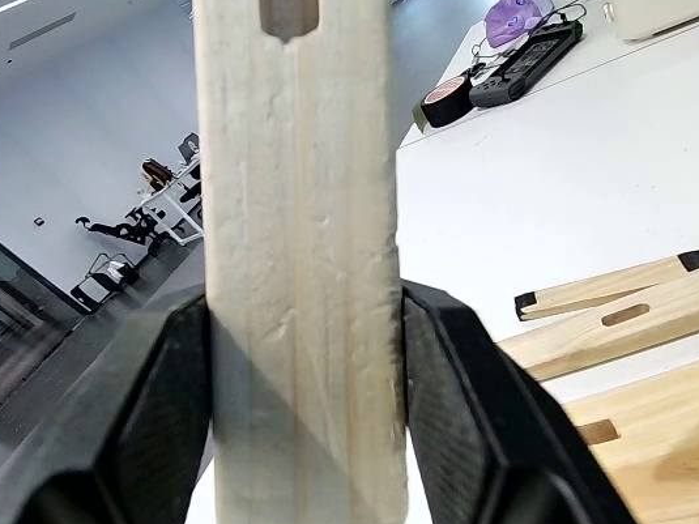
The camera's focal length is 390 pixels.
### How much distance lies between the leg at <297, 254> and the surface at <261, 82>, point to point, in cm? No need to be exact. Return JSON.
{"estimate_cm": 3}

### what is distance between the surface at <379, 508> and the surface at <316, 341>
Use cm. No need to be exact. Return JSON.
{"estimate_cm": 4}

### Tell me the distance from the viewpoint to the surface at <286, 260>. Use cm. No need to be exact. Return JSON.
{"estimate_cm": 8}

